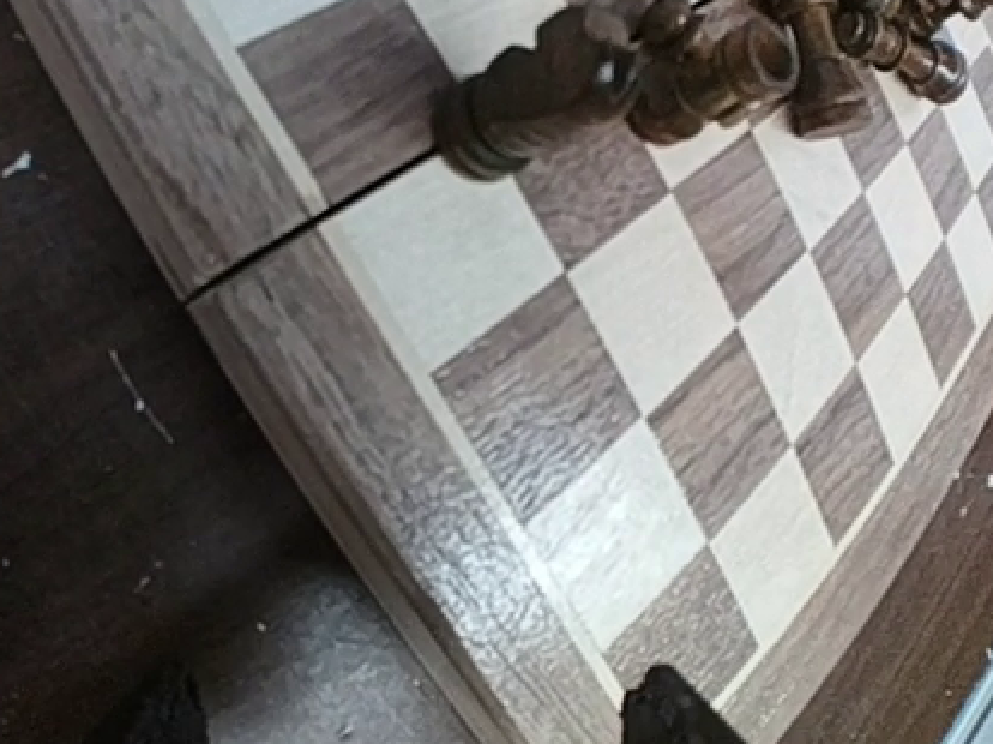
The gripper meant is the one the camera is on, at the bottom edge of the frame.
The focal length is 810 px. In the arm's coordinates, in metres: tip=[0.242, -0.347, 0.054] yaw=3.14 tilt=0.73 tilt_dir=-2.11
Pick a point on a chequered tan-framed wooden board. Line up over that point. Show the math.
Chequered tan-framed wooden board: at (622, 409)
Where the gripper would land: (310, 633)
Error right in the picture ≈ 0.047 m
Error up in the picture ≈ 0.040 m
Picture right, in the arm's axes = (cos(yaw), sin(yaw)) = (cos(3.14), sin(3.14)) = (-1.000, 0.002)
Picture up, in the arm's axes = (-sin(yaw), cos(yaw)) = (-0.002, -1.000)
Move = error right * picture right + error up * picture up = 0.047 * (-1.000, 0.002) + 0.040 * (-0.002, -1.000) = (-0.047, -0.040) m
Target = tip + move = (0.242, -0.347) + (-0.047, -0.040) = (0.195, -0.387) m
Length of the move = sqrt((-0.047)^2 + (-0.040)^2) = 0.062 m
Lined up to begin with (within 0.02 m)? 0.062 >= 0.02, so no
